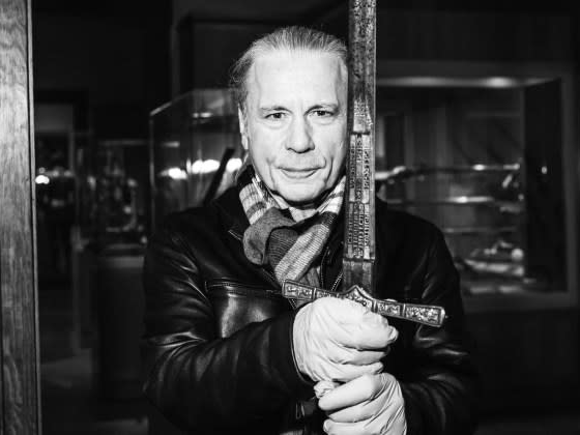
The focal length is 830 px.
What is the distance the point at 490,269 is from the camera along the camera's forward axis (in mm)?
4815

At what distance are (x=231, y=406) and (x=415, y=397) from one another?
1.08ft

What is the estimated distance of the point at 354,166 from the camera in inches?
49.9

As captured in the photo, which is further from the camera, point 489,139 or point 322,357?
point 489,139

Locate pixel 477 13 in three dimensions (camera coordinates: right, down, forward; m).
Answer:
(1.04, -1.12, 4.59)

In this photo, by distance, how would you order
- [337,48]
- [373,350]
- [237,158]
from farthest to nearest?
[237,158] > [337,48] > [373,350]

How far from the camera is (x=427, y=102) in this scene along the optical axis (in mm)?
4870

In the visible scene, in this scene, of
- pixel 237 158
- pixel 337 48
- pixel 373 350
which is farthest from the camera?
pixel 237 158

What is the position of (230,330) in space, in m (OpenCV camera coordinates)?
(-0.11, 0.22, 1.60)

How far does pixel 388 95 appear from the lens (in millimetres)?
4713

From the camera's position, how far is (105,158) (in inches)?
225

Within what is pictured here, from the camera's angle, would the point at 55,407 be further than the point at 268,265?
Yes

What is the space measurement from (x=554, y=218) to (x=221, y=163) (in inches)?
76.6

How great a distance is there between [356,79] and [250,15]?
3555 mm

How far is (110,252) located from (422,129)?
1.99 meters

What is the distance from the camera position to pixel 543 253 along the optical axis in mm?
4800

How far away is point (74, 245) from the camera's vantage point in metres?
5.85

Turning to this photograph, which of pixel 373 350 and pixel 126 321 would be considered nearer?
pixel 373 350

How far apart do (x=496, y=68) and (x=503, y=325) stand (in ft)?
4.64

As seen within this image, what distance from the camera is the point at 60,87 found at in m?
5.25

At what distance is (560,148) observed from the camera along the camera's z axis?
15.4 feet

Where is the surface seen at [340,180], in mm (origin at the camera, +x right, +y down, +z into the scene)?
(98, -72, 1630)

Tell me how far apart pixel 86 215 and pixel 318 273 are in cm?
433
